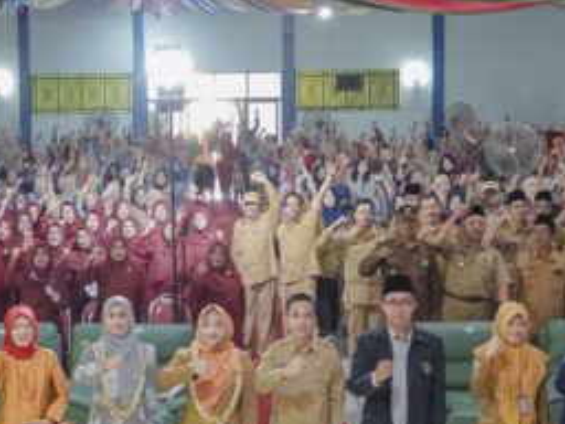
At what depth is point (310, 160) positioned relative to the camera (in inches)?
588

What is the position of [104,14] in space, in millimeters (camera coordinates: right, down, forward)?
(-3151, -3517, 20241)

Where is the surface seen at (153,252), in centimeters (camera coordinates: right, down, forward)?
(-104, 33, 922)

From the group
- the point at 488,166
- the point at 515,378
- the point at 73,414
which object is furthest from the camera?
the point at 488,166

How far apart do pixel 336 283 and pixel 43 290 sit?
268 cm

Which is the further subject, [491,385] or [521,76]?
[521,76]

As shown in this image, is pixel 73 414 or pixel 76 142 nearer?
pixel 73 414

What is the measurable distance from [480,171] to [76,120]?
7.98 m

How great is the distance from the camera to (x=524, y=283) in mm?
8448

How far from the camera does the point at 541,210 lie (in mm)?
8997

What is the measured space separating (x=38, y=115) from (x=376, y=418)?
1581 centimetres

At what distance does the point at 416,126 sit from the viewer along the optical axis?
20306 mm

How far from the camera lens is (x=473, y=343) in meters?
7.67

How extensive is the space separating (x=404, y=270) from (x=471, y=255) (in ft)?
1.62

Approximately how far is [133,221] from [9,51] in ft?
38.1

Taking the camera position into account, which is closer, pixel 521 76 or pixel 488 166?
pixel 488 166

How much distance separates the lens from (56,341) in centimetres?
759

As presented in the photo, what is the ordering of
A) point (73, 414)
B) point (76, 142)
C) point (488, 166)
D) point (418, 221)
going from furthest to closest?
1. point (76, 142)
2. point (488, 166)
3. point (418, 221)
4. point (73, 414)

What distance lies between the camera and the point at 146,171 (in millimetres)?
14040

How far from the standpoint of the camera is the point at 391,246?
8504 millimetres

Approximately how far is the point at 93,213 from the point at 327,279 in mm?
2139

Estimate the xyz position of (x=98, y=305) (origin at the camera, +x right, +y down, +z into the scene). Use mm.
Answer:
(-1497, 765, 9229)

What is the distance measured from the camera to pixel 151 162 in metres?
14.6
